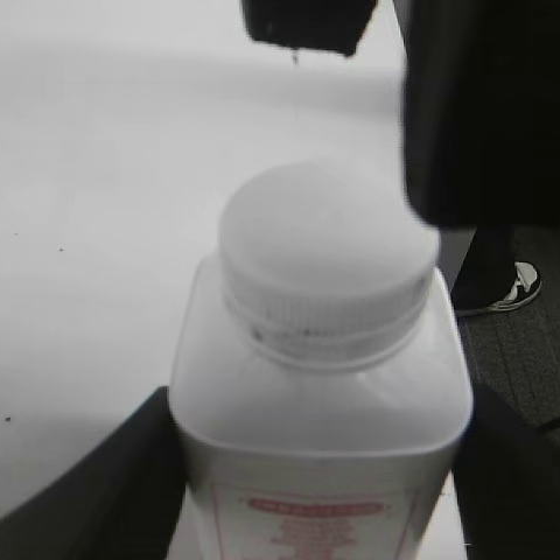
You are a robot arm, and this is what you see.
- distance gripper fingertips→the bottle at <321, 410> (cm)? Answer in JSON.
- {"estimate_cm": 2.4}
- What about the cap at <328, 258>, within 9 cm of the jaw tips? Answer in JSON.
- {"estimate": true}
